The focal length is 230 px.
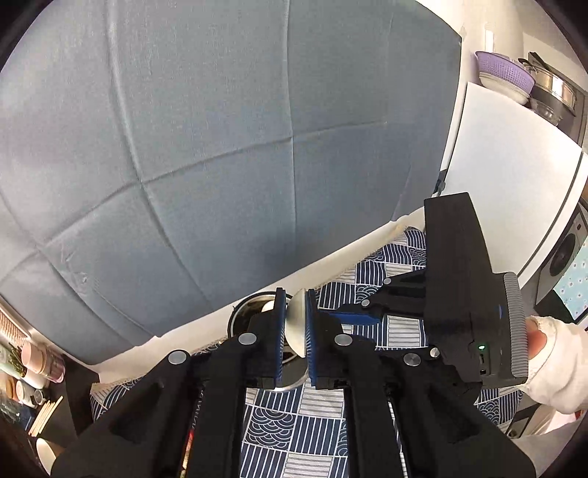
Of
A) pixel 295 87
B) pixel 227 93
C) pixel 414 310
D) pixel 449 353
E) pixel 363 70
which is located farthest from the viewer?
pixel 363 70

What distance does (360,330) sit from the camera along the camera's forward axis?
40.8 centimetres

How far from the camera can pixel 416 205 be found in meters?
0.665

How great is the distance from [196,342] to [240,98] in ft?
1.398

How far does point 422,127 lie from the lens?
1.440 feet

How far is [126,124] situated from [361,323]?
11.91 inches

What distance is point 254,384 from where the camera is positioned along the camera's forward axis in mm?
67

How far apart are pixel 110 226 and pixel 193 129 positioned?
0.156m

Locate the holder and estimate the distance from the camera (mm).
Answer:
[242, 316], 280 mm

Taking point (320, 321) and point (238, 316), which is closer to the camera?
point (320, 321)

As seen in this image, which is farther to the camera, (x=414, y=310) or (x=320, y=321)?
(x=414, y=310)

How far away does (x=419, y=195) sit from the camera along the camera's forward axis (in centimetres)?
63.7

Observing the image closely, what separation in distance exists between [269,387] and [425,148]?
25.38 inches

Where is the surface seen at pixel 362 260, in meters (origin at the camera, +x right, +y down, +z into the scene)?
(0.171, 0.053, 0.535)

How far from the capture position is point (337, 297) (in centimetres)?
46.5

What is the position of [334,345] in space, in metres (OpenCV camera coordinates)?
(0.015, 0.039, 0.076)

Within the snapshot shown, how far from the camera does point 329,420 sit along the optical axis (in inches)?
11.18

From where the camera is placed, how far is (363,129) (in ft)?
1.146
